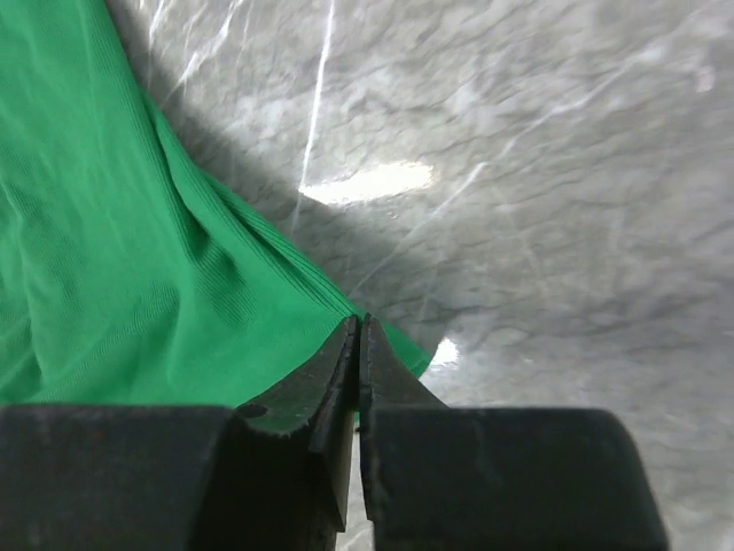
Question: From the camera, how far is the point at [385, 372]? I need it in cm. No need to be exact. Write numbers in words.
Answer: Ten centimetres.

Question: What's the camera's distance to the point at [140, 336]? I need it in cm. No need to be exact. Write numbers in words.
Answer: Twenty-seven centimetres.

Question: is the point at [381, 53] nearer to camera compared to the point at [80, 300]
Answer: Yes.

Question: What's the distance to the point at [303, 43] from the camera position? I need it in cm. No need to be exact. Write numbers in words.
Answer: Twenty-one centimetres.

